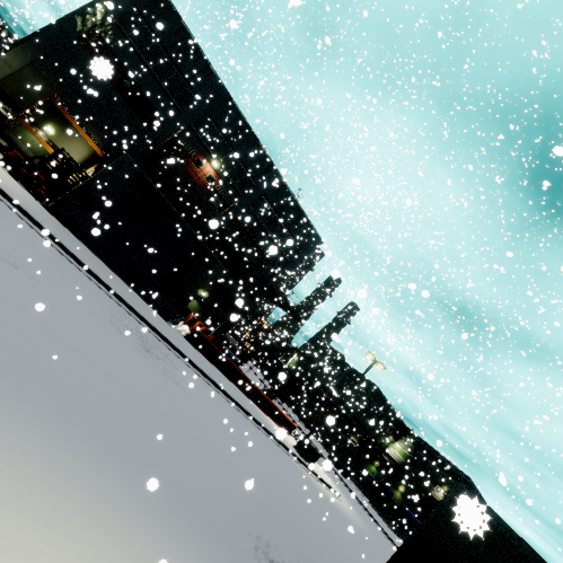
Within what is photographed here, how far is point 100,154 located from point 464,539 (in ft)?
89.6

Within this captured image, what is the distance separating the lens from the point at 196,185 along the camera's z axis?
1059 inches

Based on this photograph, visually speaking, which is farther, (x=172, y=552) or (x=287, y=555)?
(x=287, y=555)

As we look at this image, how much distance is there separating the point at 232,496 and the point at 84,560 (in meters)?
6.34

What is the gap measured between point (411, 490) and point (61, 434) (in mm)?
79789

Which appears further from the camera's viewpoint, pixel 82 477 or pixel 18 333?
pixel 18 333

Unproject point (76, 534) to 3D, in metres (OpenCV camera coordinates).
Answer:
(-2.55, 3.15, 4.98)

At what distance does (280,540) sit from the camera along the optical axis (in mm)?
10882

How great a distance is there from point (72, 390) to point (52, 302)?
392 centimetres

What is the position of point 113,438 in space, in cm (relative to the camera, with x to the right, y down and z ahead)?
(-326, 305, 761)

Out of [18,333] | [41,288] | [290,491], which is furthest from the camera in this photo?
[290,491]

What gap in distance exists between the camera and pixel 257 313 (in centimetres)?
3518

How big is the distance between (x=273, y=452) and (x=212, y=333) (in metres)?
15.2

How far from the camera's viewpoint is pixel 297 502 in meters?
16.3

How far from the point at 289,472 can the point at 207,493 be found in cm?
1242

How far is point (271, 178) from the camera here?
3240 cm

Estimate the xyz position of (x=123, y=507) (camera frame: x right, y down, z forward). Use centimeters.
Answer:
(-247, 355, 620)

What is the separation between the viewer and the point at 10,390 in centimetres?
614

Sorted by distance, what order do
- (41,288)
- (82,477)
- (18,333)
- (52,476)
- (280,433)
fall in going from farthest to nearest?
(41,288)
(18,333)
(82,477)
(52,476)
(280,433)

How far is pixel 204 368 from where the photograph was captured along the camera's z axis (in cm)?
2181

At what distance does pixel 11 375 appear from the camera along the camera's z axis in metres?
6.47

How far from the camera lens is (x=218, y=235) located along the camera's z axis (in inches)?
1257

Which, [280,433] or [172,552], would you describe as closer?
[280,433]
